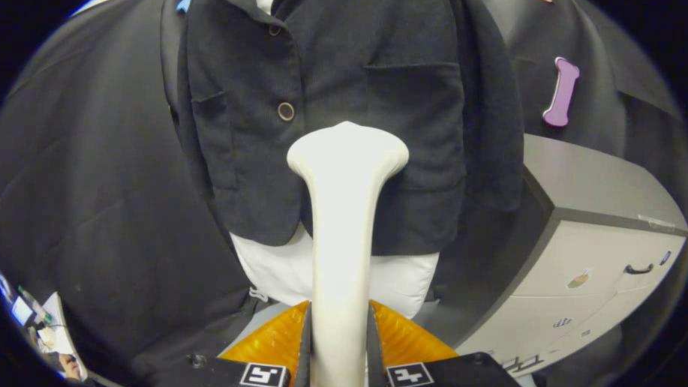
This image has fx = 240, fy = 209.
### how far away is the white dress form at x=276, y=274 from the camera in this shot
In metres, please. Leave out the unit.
0.36

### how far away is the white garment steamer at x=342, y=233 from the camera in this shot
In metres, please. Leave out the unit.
0.14

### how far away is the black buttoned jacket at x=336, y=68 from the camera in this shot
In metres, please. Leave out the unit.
0.21

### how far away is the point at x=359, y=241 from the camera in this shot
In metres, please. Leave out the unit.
0.14

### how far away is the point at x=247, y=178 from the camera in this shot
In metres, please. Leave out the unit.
0.30

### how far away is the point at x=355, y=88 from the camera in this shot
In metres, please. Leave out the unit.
0.22

